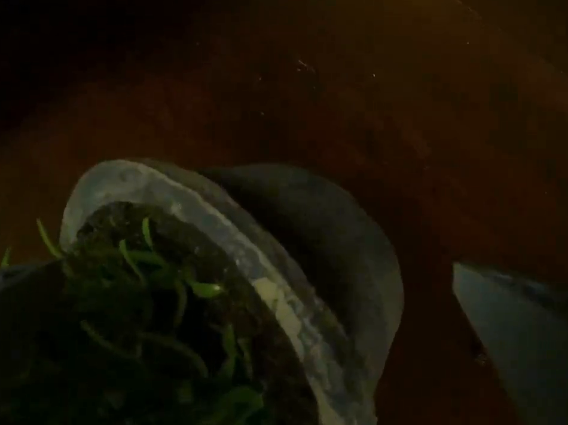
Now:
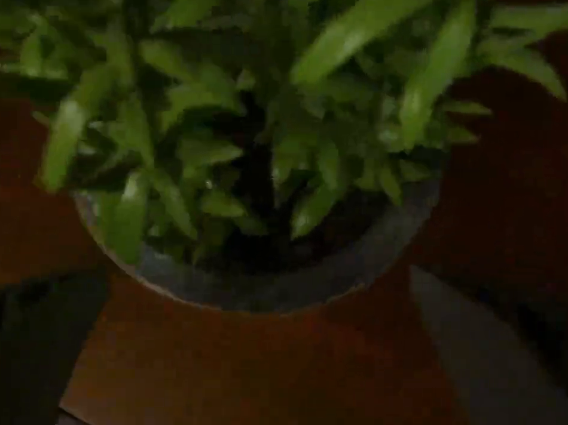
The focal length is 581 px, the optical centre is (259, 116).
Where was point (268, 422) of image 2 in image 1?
out of view
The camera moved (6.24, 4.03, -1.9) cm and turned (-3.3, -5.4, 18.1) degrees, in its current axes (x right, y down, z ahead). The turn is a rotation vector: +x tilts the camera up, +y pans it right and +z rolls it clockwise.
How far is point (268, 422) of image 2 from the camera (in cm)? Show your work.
Same point in image 1: out of view, so can't triangulate
Depth by eye ≈ 17.3 cm
